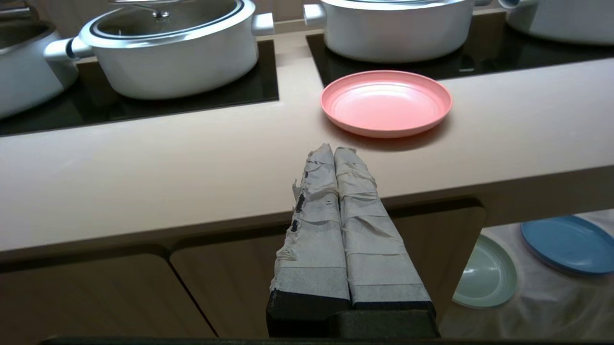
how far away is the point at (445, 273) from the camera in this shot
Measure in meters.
0.476m
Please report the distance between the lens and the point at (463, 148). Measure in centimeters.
41.3cm
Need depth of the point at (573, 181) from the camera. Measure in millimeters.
376mm
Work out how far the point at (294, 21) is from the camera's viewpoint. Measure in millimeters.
859mm
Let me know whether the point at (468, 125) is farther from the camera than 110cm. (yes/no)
No
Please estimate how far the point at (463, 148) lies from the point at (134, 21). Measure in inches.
27.2in
